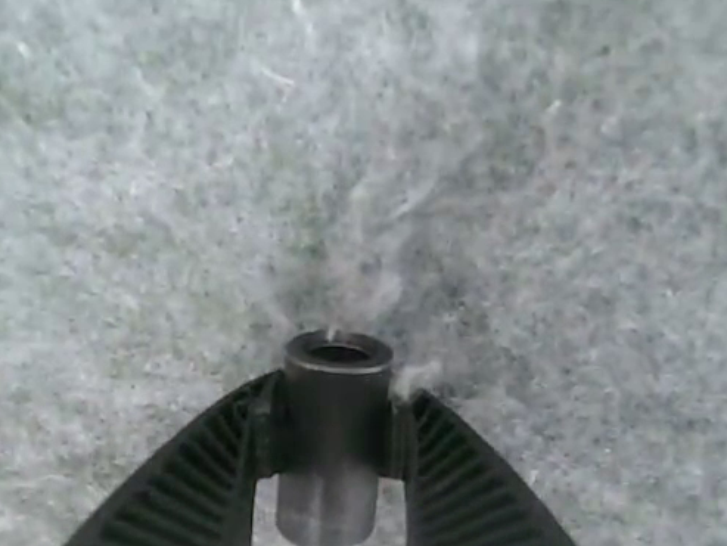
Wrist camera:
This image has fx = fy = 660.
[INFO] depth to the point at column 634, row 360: 134 mm
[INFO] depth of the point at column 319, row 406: 112 mm
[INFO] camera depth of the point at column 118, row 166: 126 mm
